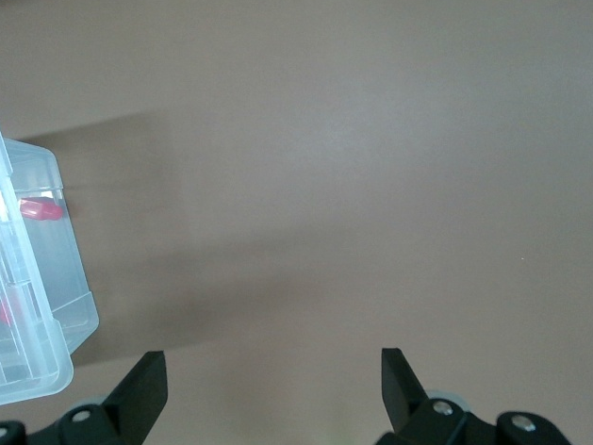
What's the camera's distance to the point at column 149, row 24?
60.8 cm
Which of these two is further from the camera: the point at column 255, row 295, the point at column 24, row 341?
The point at column 255, row 295
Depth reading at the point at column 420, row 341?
65.9 cm
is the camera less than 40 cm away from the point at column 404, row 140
No
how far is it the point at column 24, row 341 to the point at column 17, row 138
36.1 cm
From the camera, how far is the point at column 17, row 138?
63.2 cm
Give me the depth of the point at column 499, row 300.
64.7 cm
